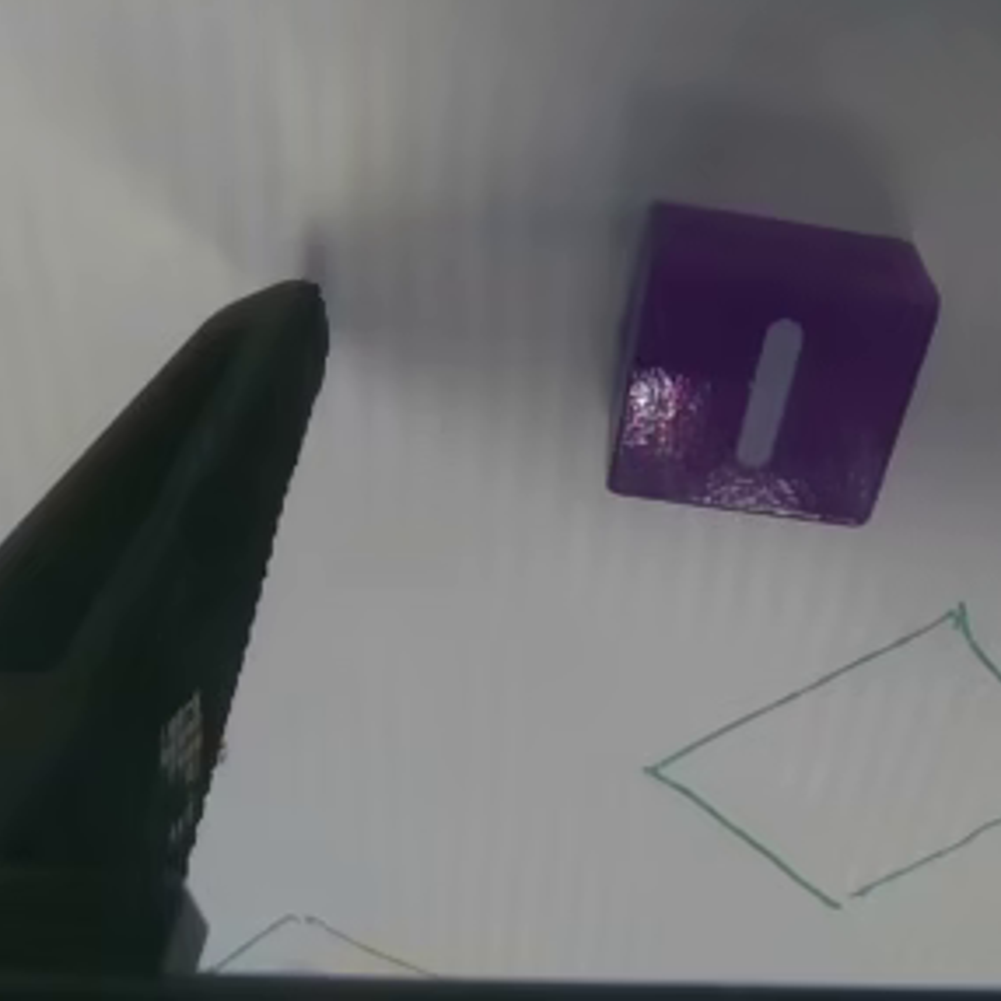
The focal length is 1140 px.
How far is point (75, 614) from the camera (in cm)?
8.1
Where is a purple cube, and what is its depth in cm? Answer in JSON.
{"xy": [782, 306], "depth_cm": 11.4}
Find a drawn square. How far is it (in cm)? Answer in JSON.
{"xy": [908, 754], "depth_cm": 16.9}
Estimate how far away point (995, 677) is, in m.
0.161
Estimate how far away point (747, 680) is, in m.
0.161
